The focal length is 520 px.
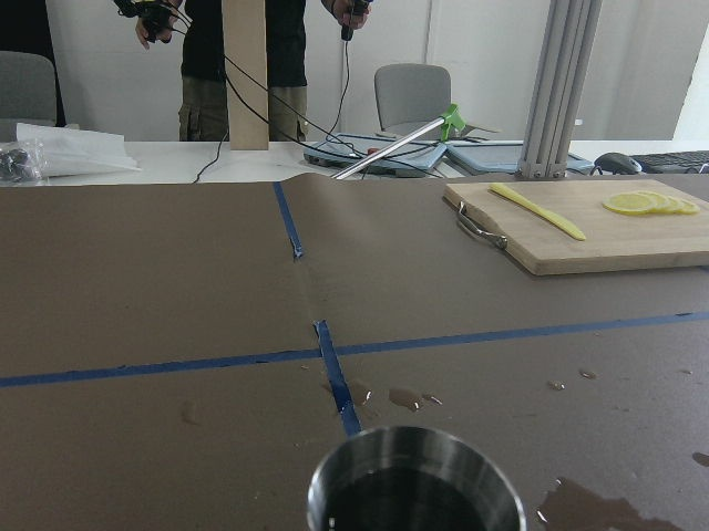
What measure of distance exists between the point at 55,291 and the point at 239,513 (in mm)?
274

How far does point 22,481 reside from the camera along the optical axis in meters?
0.254

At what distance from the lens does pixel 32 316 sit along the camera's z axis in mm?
384

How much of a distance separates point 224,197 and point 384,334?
13.48 inches

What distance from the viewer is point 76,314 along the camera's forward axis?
0.389 meters

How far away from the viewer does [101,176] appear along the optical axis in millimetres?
1024

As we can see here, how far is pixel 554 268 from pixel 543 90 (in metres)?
0.343

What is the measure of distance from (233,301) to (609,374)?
0.284m

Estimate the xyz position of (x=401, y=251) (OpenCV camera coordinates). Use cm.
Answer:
(4.7, -1.7, 52.0)

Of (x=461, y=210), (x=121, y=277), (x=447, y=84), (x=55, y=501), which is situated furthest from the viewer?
(x=447, y=84)

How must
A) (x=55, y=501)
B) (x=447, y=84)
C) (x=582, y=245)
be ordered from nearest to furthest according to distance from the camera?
1. (x=55, y=501)
2. (x=582, y=245)
3. (x=447, y=84)

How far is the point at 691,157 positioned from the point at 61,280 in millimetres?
1506

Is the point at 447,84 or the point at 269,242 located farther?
the point at 447,84

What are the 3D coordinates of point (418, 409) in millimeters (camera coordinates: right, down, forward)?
(38, 86, 313)

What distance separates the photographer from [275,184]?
2.285ft

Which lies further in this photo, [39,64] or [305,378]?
[39,64]

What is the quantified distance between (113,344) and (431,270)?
0.276 m

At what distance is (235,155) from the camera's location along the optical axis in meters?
1.226

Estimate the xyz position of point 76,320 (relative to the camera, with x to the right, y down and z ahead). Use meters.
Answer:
(-0.207, 0.039, 0.383)

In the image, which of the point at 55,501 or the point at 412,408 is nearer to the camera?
the point at 55,501

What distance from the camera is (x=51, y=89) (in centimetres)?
201.7

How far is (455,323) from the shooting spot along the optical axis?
40.3cm

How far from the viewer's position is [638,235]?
547mm
